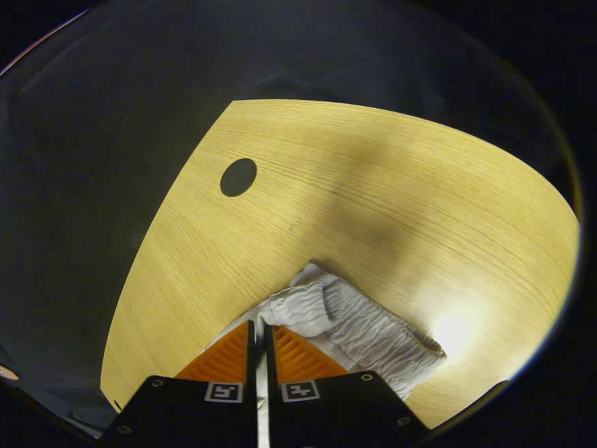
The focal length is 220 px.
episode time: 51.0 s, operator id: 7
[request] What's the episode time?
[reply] 51.0 s
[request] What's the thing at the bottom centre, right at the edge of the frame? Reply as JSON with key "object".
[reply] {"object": "gripper with orange ribbed fingers"}
[request] Which is closer: the light yellowish wood-grain table located at (373, 184), the spot at pixel (386, 365)?
[reply] the spot at pixel (386, 365)
[request] What's the depth of the spot at pixel (233, 240) in this frame?
[reply] 23.1 cm
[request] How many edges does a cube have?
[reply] A cube has 12 edges.
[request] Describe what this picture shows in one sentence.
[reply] A wrist-camera view of a gripper with orange fingers over a crumpled light grey cloth item on a light wood-grain table, with a dark surface around it.
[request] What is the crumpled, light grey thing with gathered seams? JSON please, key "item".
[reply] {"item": "piece of fabric, possibly a garment"}
[request] Need depth of the spot at pixel (204, 103) from the camera.
[reply] 29.7 cm
[request] What's the distance to the spot at pixel (377, 355) from the camera position?
[reply] 12.1 cm
